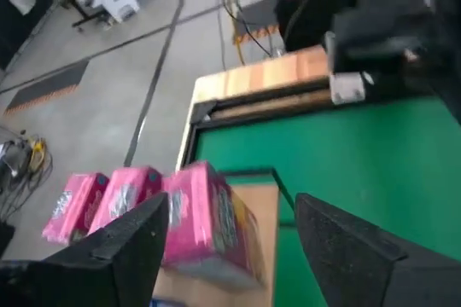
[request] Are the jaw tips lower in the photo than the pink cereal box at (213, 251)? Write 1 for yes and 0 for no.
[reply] 0.
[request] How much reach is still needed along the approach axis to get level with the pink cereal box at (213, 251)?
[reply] 5.2 centimetres.
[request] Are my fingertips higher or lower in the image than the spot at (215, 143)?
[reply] Lower.
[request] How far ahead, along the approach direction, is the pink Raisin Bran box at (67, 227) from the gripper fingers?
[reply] 11.3 centimetres.
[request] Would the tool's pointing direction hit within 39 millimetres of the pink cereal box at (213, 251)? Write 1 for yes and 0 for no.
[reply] 0
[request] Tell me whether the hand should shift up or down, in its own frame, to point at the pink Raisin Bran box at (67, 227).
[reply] Down.
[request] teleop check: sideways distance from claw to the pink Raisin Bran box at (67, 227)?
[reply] 13.6 centimetres to the left.
